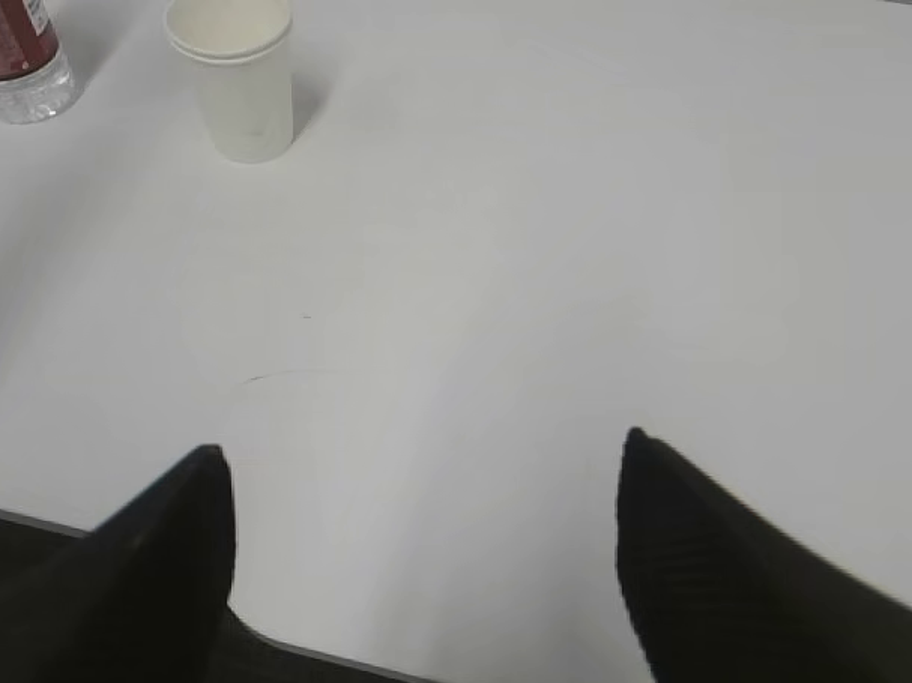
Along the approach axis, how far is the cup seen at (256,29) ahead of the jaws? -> 396 mm from the fingertips.
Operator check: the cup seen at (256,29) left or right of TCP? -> Looks like left.
